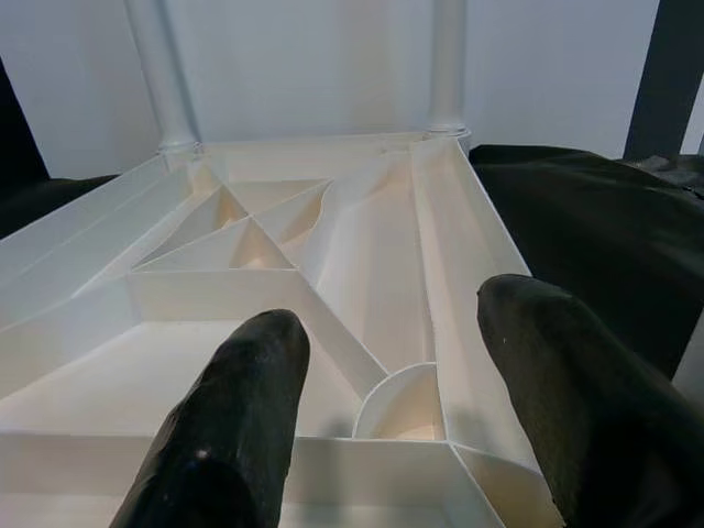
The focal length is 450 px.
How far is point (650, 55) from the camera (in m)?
0.520
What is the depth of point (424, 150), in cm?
44.3
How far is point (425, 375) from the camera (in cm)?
15.7
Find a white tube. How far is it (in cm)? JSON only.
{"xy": [160, 70], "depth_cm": 49.7}
